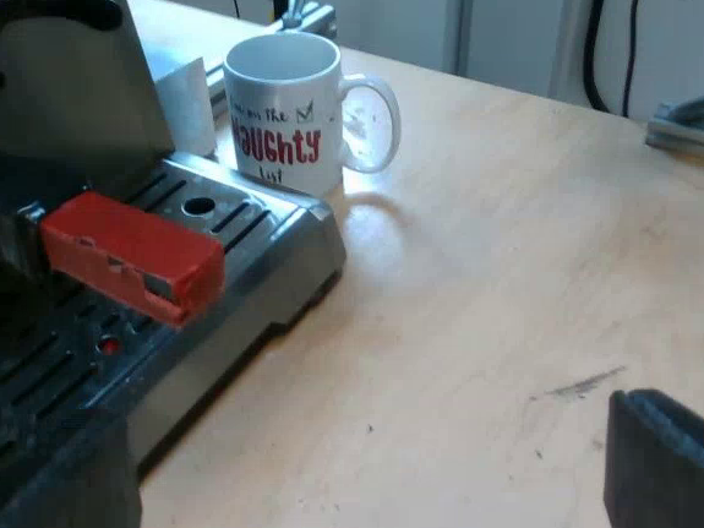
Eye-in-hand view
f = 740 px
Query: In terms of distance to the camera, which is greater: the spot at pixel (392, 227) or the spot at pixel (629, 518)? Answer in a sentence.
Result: Of the spot at pixel (392, 227) and the spot at pixel (629, 518), the more distant from the viewpoint is the spot at pixel (392, 227).
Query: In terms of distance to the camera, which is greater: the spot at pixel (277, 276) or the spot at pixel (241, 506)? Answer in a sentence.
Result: Of the spot at pixel (277, 276) and the spot at pixel (241, 506), the more distant from the viewpoint is the spot at pixel (277, 276).
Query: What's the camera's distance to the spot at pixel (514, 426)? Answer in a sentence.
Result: The range from the camera to the spot at pixel (514, 426) is 38.5 centimetres.
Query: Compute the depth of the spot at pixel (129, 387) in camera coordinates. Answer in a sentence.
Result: As far as I can tell, the spot at pixel (129, 387) is 34.0 centimetres from the camera.
